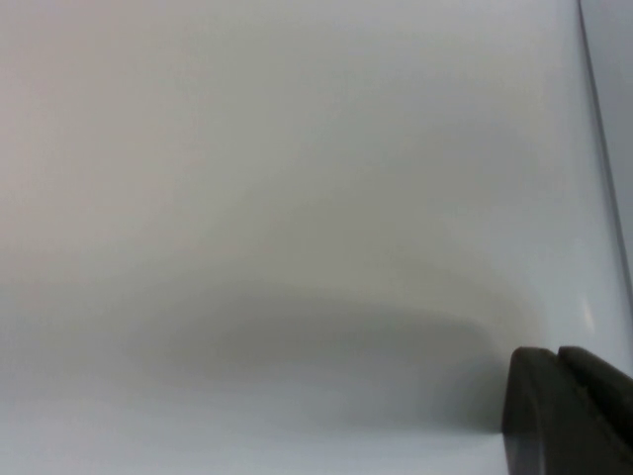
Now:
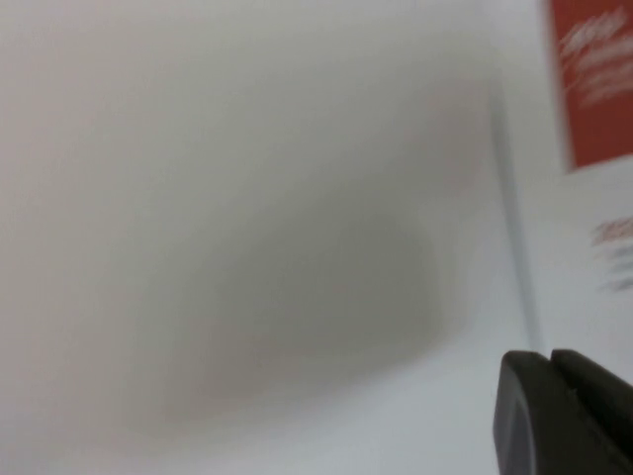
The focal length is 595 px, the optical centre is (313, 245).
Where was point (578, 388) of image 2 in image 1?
on the gripper
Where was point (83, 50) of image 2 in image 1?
out of view
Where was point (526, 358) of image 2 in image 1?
on the gripper
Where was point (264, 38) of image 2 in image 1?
out of view
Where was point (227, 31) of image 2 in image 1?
out of view
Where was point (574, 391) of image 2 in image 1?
on the gripper
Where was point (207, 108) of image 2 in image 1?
out of view
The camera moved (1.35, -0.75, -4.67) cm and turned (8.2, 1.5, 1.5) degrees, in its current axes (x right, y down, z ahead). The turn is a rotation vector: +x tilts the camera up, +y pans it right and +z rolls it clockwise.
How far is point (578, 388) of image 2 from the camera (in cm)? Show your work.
In image 1: it moves with the camera, so can't triangulate
Estimated depth: about 9.5 cm
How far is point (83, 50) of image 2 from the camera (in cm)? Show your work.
In image 1: out of view, so can't triangulate
Estimated depth: about 13.9 cm
